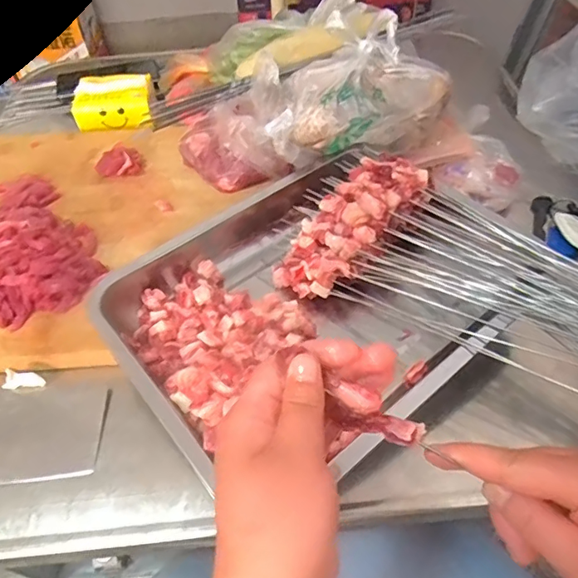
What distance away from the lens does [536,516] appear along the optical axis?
221mm

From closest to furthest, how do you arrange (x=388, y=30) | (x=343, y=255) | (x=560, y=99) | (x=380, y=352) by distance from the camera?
(x=380, y=352)
(x=343, y=255)
(x=388, y=30)
(x=560, y=99)

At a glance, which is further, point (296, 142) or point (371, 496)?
point (296, 142)

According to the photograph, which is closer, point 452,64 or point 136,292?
point 136,292

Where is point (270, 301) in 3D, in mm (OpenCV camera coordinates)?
(-17, 11, 452)

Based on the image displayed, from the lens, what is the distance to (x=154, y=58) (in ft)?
2.586

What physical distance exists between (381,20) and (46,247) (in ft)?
1.308

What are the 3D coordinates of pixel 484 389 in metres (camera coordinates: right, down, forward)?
(0.196, 0.101, 0.491)

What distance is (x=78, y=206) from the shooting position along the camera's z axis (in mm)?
556

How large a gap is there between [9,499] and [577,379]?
48.6 cm

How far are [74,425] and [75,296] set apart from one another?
122 mm

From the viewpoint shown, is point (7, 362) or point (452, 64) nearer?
point (7, 362)

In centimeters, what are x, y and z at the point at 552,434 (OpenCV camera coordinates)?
(25.2, 14.0, 46.9)

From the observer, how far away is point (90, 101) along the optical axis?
63.7cm

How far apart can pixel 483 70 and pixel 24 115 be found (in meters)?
0.736

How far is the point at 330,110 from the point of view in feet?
1.573

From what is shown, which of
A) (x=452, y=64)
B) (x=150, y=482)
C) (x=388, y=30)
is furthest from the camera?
(x=452, y=64)

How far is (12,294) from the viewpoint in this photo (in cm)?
45.0

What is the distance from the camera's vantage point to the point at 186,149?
576mm

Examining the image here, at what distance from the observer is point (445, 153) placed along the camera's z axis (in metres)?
0.584

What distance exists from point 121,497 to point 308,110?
380 mm

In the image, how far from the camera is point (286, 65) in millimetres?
538

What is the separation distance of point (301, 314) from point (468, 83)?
643 millimetres
